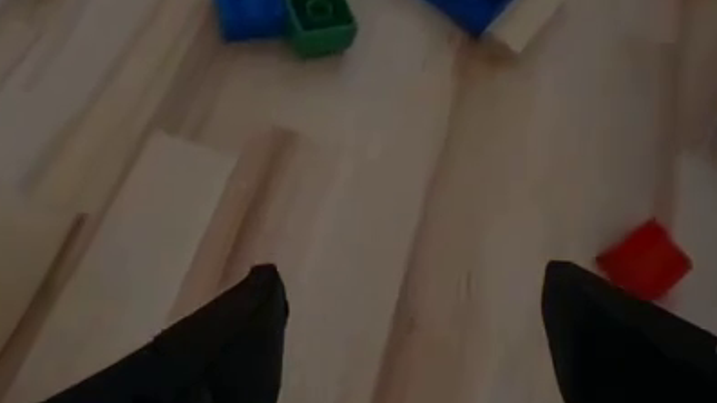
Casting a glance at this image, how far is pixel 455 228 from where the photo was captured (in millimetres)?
293

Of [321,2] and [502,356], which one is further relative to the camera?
[321,2]

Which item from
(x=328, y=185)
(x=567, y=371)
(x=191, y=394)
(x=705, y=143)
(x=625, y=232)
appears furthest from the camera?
(x=705, y=143)

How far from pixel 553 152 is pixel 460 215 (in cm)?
7.1

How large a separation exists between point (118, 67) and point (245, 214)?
3.87 inches

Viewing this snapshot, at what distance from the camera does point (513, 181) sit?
31.0 centimetres

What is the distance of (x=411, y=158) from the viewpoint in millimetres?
303

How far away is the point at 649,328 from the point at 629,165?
279 mm

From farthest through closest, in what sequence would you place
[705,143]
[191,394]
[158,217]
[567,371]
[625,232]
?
[705,143]
[625,232]
[158,217]
[567,371]
[191,394]

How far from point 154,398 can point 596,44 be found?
36.6cm

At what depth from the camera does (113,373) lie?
67mm

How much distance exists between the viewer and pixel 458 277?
0.283 meters

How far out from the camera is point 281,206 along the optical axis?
27.8 centimetres

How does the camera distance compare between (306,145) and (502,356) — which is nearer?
(502,356)

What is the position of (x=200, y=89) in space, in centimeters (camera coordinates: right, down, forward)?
(-7.9, -5.6, 29.3)

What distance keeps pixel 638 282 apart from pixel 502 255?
2.74 inches

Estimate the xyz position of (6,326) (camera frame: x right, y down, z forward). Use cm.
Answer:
(-14.0, 5.0, 23.5)

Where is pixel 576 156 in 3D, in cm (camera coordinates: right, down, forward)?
(12.2, -2.5, 32.5)

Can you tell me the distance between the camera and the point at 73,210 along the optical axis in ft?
0.846

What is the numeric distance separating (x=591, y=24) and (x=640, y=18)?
4.0 centimetres

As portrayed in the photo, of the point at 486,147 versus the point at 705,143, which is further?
the point at 705,143

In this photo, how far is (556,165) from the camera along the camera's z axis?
32.0 centimetres

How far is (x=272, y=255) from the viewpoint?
26.8cm
